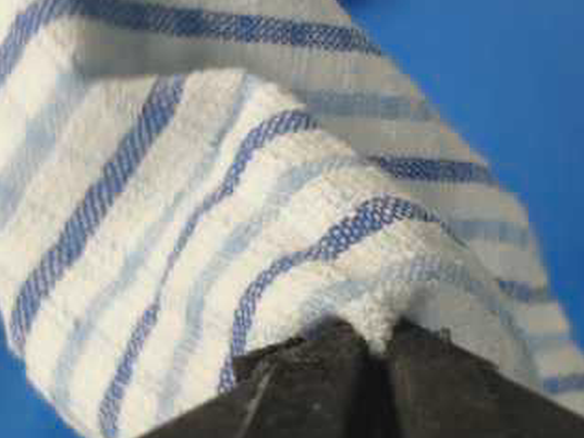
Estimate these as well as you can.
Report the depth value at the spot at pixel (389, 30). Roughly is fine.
507 mm.
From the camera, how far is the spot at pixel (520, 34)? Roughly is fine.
503 mm.
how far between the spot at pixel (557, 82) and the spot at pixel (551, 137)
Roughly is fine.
28 mm.
